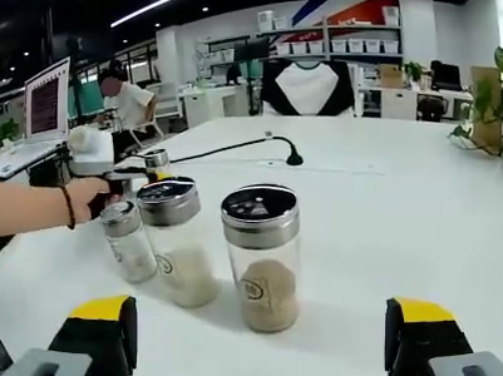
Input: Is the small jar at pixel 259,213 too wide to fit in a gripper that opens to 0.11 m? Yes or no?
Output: no
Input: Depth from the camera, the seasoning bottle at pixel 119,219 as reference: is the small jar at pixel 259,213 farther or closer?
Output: closer
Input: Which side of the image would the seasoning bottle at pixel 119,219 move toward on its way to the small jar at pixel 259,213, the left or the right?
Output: right
